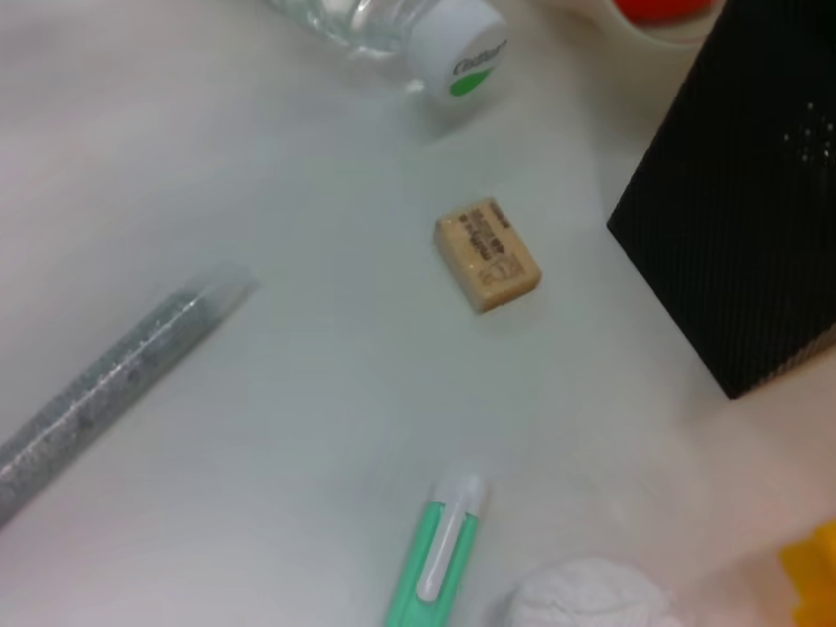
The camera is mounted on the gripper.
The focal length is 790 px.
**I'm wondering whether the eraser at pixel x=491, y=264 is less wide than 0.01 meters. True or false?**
False.

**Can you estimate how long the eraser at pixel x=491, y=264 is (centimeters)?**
3.3 centimeters.

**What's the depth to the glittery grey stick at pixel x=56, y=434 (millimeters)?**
217 millimeters.

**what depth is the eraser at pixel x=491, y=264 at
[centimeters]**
24.5 centimeters.

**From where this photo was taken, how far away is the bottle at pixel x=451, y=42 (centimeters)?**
24.6 centimeters.

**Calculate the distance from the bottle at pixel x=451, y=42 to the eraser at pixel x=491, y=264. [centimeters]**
7.0 centimeters.

